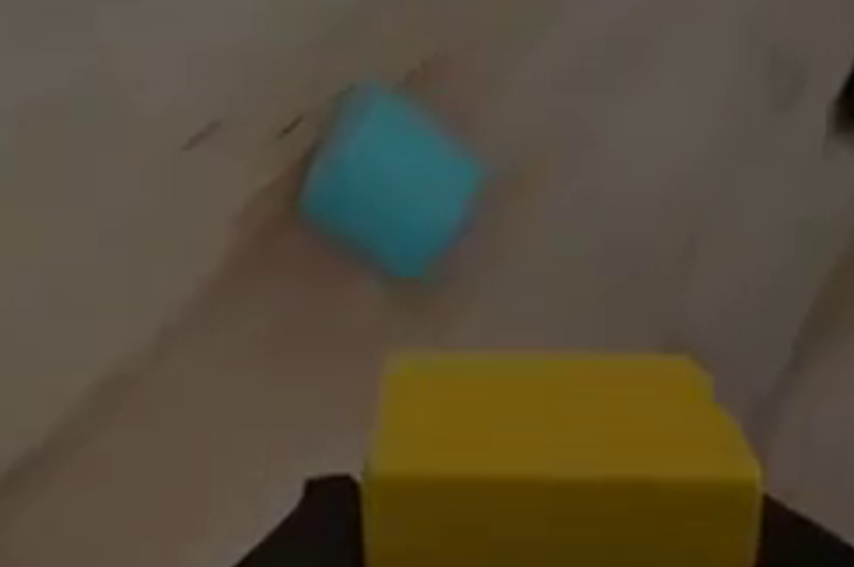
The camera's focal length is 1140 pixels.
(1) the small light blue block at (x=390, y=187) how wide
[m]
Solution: 0.033
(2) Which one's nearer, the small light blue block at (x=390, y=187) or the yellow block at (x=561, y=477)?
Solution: yellow block
